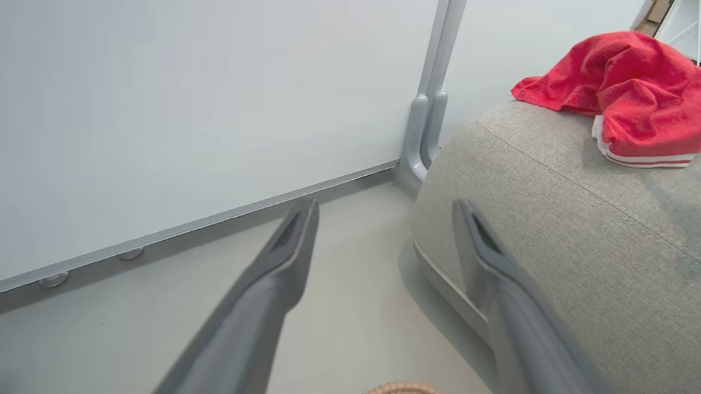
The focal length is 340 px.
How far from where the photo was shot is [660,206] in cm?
28.6

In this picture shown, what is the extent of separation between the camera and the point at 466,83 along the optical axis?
2.521ft

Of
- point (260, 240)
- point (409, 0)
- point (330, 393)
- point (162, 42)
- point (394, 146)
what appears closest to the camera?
point (162, 42)

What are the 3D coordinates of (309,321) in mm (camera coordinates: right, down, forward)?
(-62, 196, 534)

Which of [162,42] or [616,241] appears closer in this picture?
[616,241]

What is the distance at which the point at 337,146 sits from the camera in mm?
654

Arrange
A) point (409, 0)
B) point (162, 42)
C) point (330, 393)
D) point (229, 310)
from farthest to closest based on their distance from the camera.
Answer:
point (409, 0) > point (330, 393) > point (162, 42) > point (229, 310)

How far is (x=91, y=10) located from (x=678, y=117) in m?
0.606

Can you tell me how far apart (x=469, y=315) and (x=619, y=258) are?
0.230 metres

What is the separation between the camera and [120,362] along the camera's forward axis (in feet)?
1.511

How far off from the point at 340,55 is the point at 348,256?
0.361 metres

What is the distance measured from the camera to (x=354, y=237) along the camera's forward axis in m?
0.681

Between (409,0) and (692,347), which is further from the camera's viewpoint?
(409,0)

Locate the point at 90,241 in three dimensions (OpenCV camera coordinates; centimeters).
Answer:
(-37.0, 6.4, 49.3)

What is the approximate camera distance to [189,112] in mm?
461

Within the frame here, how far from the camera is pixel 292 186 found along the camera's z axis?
649mm

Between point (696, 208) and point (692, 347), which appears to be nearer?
point (692, 347)

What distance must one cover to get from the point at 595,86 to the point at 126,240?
0.681 meters

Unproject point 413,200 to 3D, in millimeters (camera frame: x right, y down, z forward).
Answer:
(153, 7, 791)

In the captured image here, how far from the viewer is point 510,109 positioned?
0.434m

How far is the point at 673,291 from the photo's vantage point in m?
0.257

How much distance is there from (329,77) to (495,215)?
0.346 meters

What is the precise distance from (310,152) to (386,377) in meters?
0.395
